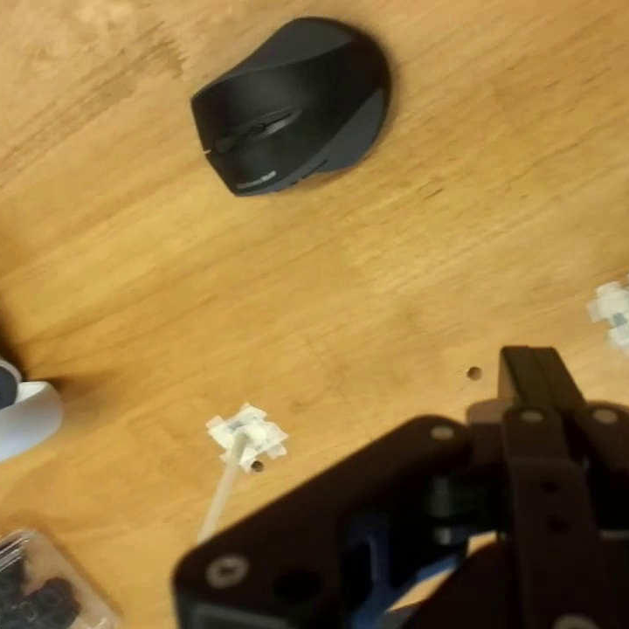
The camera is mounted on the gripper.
What's the biggest dimension of the mouse? Answer: 10.4 cm
What is the depth value of the mouse? Answer: 29.9 cm
